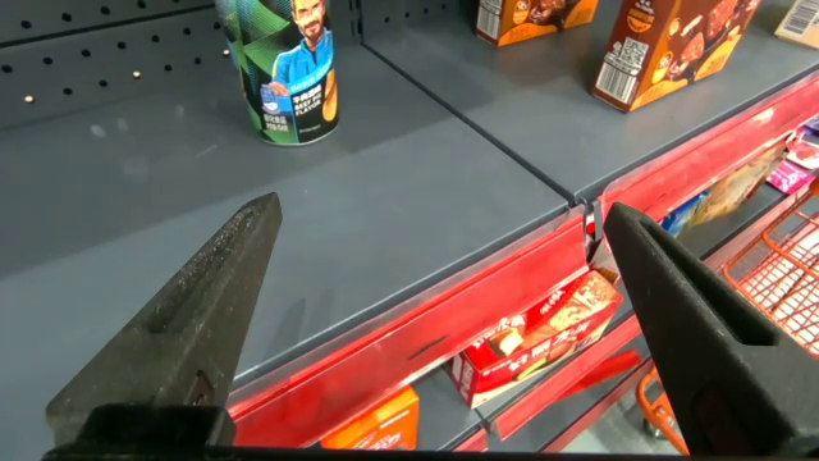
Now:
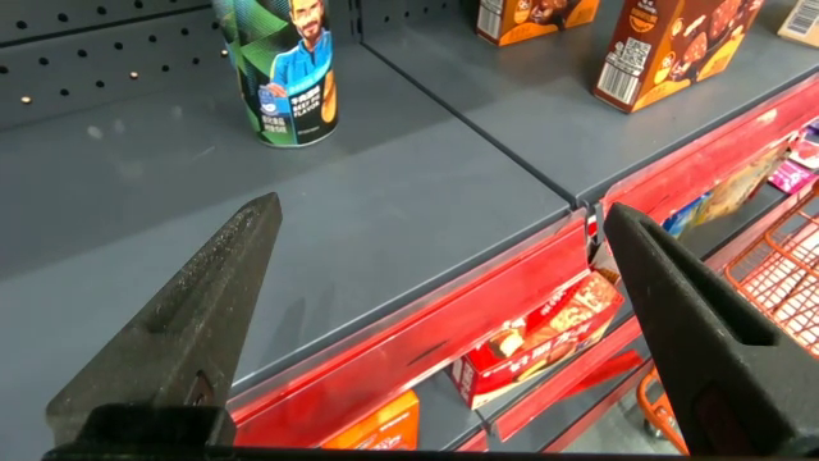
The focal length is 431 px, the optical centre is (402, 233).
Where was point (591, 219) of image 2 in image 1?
[590, 217]
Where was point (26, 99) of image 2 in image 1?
[29, 98]
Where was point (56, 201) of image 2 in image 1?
[61, 199]
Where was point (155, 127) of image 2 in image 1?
[158, 126]
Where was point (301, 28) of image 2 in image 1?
[303, 28]
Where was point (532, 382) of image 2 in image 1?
[532, 381]
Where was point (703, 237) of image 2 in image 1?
[701, 236]
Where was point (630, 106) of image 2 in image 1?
[628, 106]
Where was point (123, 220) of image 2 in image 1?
[126, 217]
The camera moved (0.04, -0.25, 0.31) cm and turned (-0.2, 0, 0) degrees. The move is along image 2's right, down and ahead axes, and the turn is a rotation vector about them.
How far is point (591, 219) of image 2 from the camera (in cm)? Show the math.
Match in image 1: (590, 217)
Lens distortion: small
Corrected for the turn = (590, 217) rotated by (0.2, 0, 0) degrees = (590, 215)
Disparity in y = 215 − 219 = -4 px, too small to triangulate
Depth ≈ 27.2 cm
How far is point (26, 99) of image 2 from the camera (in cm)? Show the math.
Match in image 1: (29, 98)
Lens distortion: small
Corrected for the turn = (29, 98) rotated by (0.2, 0, 0) degrees = (29, 96)
Disparity in x = 29 − 26 = 3 px, too small to triangulate
Depth ≈ 31.6 cm
